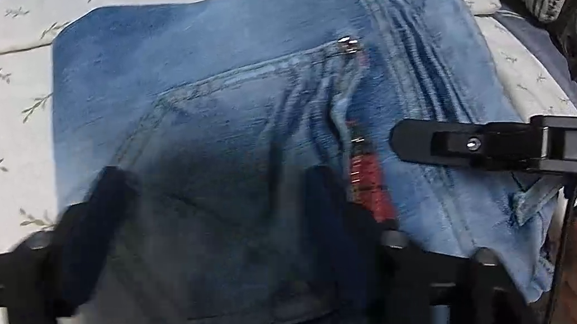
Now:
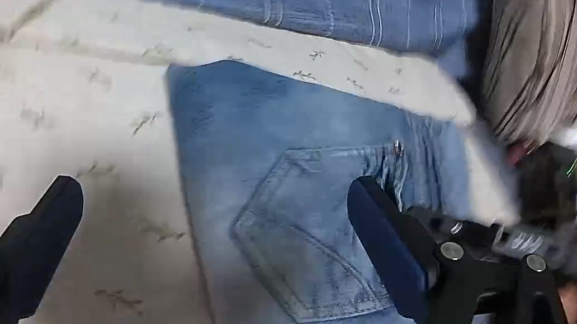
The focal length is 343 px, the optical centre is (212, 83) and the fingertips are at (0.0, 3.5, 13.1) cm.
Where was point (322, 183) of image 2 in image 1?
[214, 125]
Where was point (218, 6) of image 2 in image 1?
out of view
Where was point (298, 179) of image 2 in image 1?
[175, 127]
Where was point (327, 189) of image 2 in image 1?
[223, 131]
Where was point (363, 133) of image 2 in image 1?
[283, 39]
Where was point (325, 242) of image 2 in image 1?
[220, 213]
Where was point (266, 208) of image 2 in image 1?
[127, 175]
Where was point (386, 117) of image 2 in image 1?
[321, 8]
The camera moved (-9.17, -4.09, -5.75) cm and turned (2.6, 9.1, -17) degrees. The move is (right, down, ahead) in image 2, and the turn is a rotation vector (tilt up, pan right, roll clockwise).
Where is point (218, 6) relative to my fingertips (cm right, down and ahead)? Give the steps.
Same point in image 1: out of view, so can't triangulate
Depth by eye ≈ 33.3 cm
Right of the camera = (x - centre x) · depth / focal length = (218 - 212) · 33.3 / 343 = 0.6 cm
Down from the camera = (y - centre y) · depth / focal length = (6 - 83) · 33.3 / 343 = -7.5 cm
From the fingertips = (right, down, depth) - fingertips = (0.6, -7.5, 33.3) - (0.0, 3.5, 13.1) = (0.6, -11.0, 20.2) cm
Would the fingertips close on that exact spot? no
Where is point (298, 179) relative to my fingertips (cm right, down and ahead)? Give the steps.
Same point in image 1: (175, 127)
Lens distortion: small
Without the rotation = (175, 127) rotated by (-2.6, -9.1, 17) degrees = (105, 123)
Disparity in x = 105 - 298 = -193 px
Pixels from centre = 105 - 212 = -107 px
Depth = (focal length · move right - pixels from centre · move ahead) / disparity = (343 · (-9.17) - (-107) · (-5.75)) / (-193) = (-3145.31 - 615.25) / (-193) = -3760.56 / (-193) = 19.5 cm
Right of the camera ≈ 5.1 cm
Down from the camera ≈ 5.7 cm
From the fingertips = (right, down, depth) - fingertips = (5.1, 5.7, 19.5) - (0.0, 3.5, 13.1) = (5.1, 2.2, 6.4) cm
Would the fingertips close on that exact spot? no
